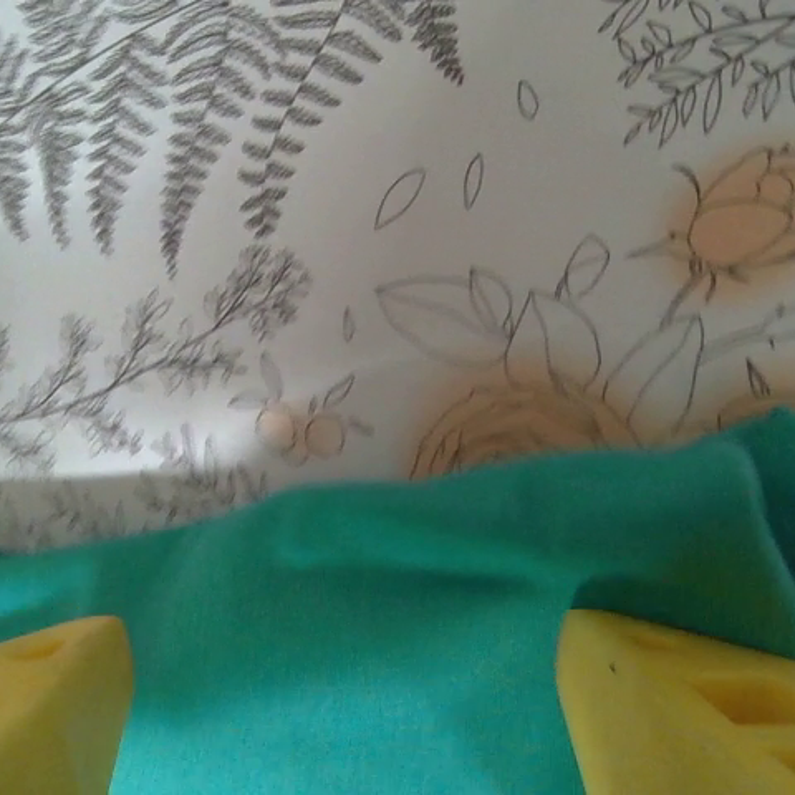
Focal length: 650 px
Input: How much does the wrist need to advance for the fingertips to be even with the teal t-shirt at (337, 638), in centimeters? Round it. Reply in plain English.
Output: The fingertips would come level with the teal t-shirt at (337, 638) after a forward move of 1 centimeter.
